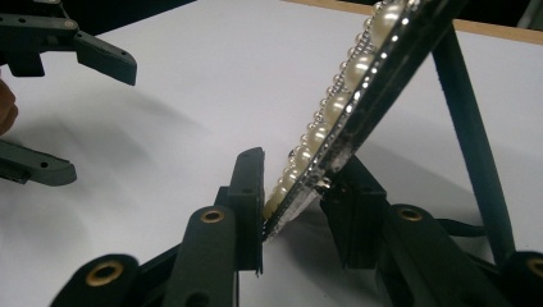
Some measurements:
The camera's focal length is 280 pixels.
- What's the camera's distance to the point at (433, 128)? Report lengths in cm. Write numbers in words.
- twenty centimetres
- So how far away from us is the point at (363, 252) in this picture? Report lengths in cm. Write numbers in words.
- eight centimetres
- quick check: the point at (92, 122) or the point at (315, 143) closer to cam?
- the point at (315, 143)
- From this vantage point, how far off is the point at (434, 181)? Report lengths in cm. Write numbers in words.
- seventeen centimetres
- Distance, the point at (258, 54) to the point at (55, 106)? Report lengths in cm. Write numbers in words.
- twenty-one centimetres
